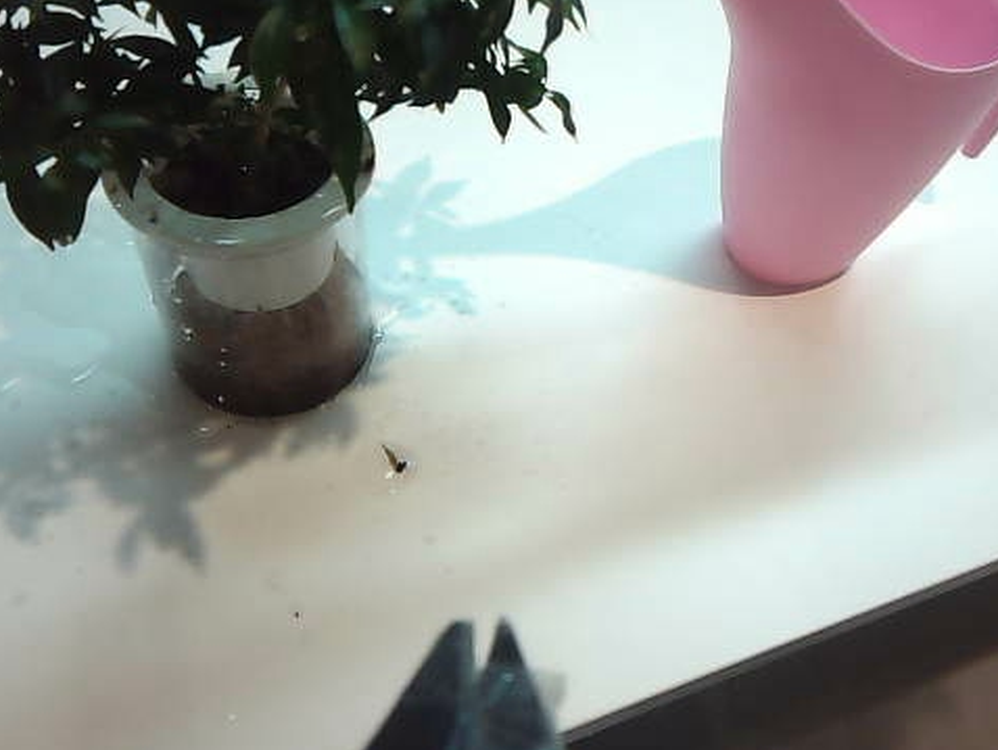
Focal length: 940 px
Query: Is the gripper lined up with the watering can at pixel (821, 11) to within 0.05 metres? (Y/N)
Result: N
